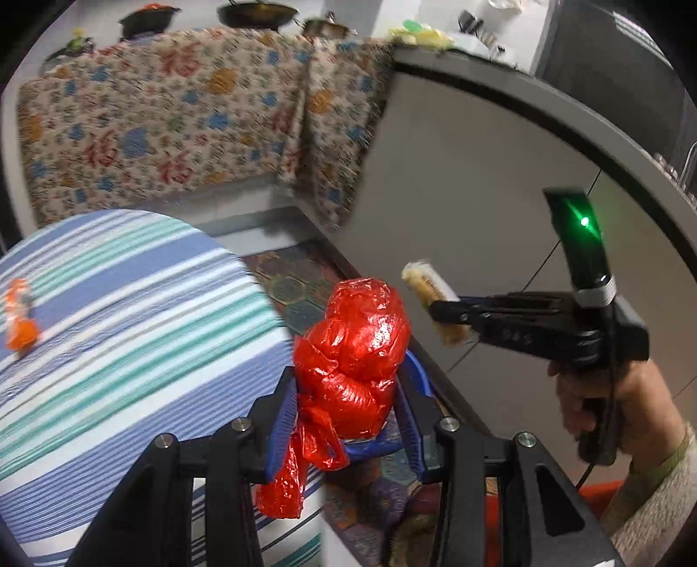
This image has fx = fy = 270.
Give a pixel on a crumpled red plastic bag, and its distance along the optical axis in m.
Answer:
(357,349), 0.10 metres
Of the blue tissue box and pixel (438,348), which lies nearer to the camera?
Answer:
no blue tissue box visible
